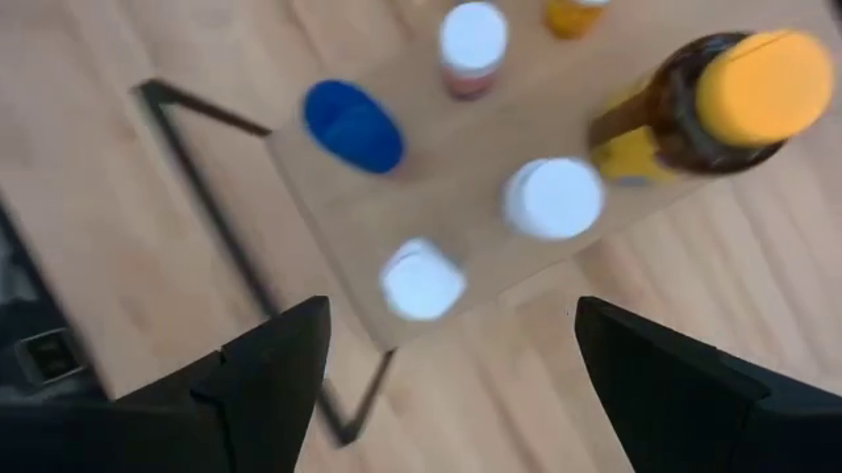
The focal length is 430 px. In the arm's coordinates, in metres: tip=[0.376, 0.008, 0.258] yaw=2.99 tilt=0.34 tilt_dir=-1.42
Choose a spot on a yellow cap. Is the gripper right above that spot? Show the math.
Yellow cap: pixel (711, 111)
Where the gripper would land: (461, 254)
Error right in the picture ≈ 0.113 m
Error up in the picture ≈ 0.074 m
Picture right, in the arm's axes = (cos(yaw), sin(yaw)) = (cos(2.99), sin(2.99)) = (-0.989, 0.151)
Picture up, in the arm's axes = (-sin(yaw), cos(yaw)) = (-0.151, -0.989)
Move = error right × picture right + error up × picture up = 0.113 × (-0.989, 0.151) + 0.074 × (-0.151, -0.989) = (-0.123, -0.056) m
Goal = tip + move = (0.376, 0.008) + (-0.123, -0.056) = (0.253, -0.048) m
Length of the move = √((-0.123)² + (-0.056)²) = 0.135 m
Lined up (within 0.02 m)? 0.135 ≥ 0.02, so no
